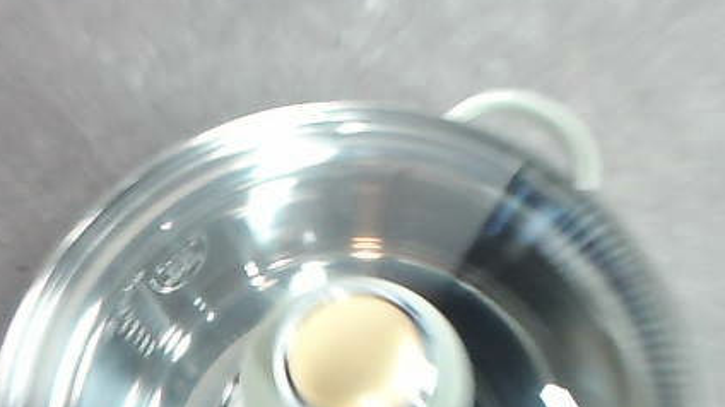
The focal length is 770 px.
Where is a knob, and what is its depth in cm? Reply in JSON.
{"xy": [359, 390], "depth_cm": 21.5}
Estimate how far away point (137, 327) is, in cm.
29.7
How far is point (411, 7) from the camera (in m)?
0.497
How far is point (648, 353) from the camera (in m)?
0.286
